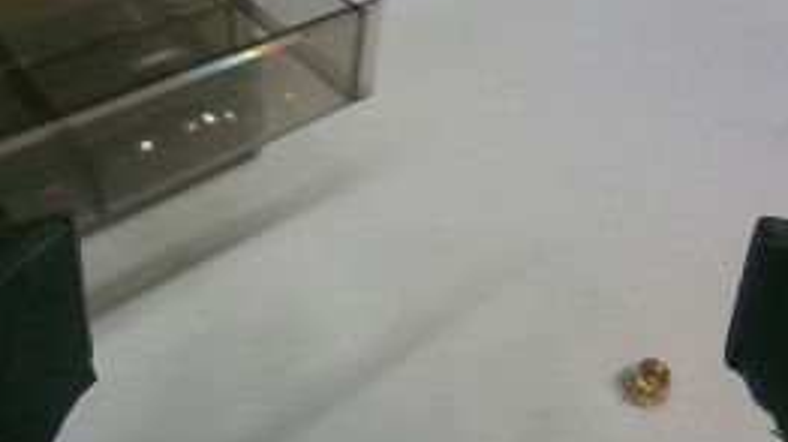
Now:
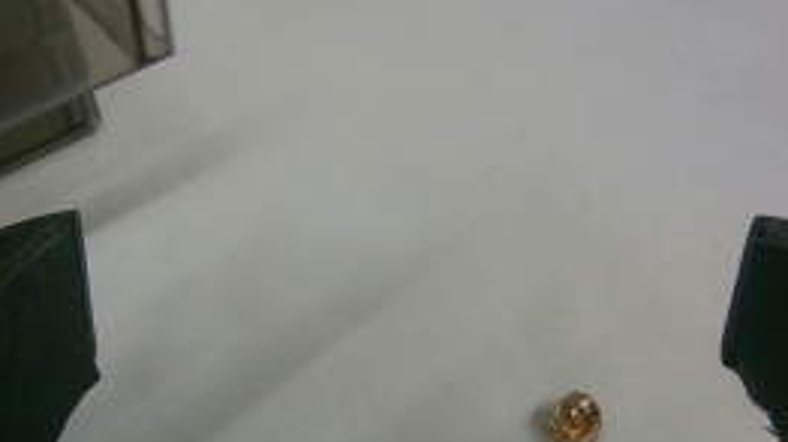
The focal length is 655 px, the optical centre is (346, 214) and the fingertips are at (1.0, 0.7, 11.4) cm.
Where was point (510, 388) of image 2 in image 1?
[595, 357]
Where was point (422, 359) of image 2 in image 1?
[524, 334]
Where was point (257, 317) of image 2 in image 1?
[389, 302]
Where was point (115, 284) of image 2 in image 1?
[271, 277]
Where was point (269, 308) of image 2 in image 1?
[398, 296]
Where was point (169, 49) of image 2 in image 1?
[366, 92]
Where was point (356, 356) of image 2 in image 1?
[470, 332]
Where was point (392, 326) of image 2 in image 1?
[498, 310]
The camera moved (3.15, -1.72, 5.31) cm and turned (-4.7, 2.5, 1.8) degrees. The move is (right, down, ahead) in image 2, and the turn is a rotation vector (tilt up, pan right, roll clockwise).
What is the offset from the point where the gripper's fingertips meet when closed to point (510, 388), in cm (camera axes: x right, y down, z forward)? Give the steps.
Same point in image 1: (595, 357)
Lens distortion: small
Without the rotation = (595, 357) rotated by (4.7, -2.5, -1.8) degrees = (563, 293)
Parallax in y = 293 − 388 = -95 px
Pixels from centre = 293 − 214 = 79 px
Depth = (focal length × move down − pixels from centre × move ahead) ÷ parallax = (655 × (-1.72) − 79 × 5.31) ÷ (-95) = (-1126.6 − 419.49) ÷ (-95) = -1546.09 ÷ (-95) = 16.3 cm
Right of the camera = (x − centre x) × depth ÷ focal length = (510 − 346) × 16.3 ÷ 655 = 4.1 cm
Down from the camera = (y − centre y) × depth ÷ focal length = (388 − 214) × 16.3 ÷ 655 = 4.3 cm
Offset = (right, down, depth) − fingertips = (4.1, 4.3, 16.3) − (1.0, 0.7, 11.4) = (3.1, 3.6, 4.9) cm
If I closed now, would that point be between the fingertips? no
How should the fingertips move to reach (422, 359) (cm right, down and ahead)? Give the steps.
Same point in image 1: (524, 334)
Lens distortion: small
Without the rotation = (524, 334) rotated by (4.7, -2.5, -1.8) degrees = (495, 273)
Parallax in y = 273 − 359 = -86 px
Pixels from centre = 273 − 214 = 59 px
Depth = (focal length × move down − pixels from centre × move ahead) ÷ parallax = (655 × (-1.72) − 59 × 5.31) ÷ (-86) = (-1126.6 − 313.29) ÷ (-86) = -1439.89 ÷ (-86) = 16.7 cm
Right of the camera = (x − centre x) × depth ÷ focal length = (422 − 346) × 16.7 ÷ 655 = 1.9 cm
Down from the camera = (y − centre y) × depth ÷ focal length = (359 − 214) × 16.7 ÷ 655 = 3.7 cm
Offset = (right, down, depth) − fingertips = (1.9, 3.7, 16.7) − (1.0, 0.7, 11.4) = (0.9, 3.0, 5.3) cm
If I closed now, would that point be between the fingertips? no
